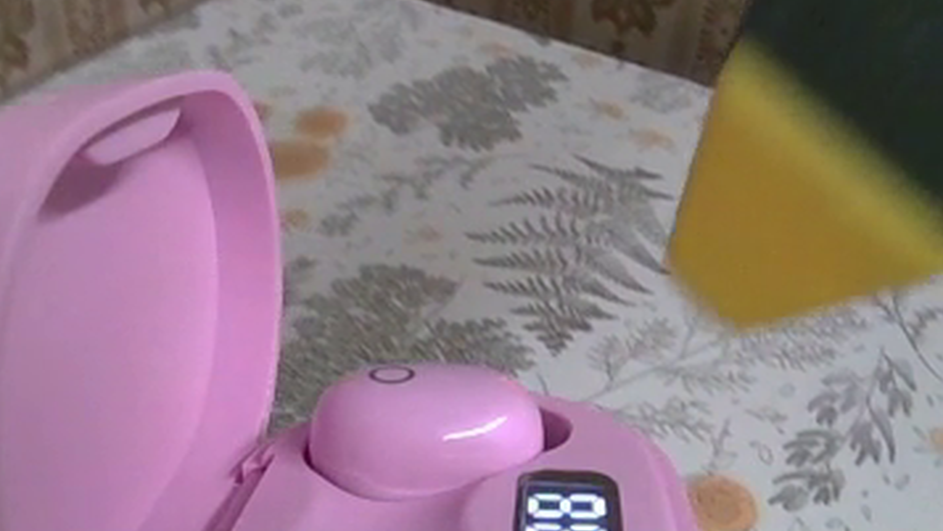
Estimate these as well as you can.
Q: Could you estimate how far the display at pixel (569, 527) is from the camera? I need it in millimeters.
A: Its depth is about 80 mm.
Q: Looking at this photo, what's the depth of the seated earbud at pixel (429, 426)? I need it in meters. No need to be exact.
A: Looks like 0.09 m.
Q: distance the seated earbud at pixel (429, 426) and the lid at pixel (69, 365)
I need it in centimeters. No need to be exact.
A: About 3 cm, straight-line.
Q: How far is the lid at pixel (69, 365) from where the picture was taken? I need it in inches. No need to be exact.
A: It's roughly 3 in from the lens.
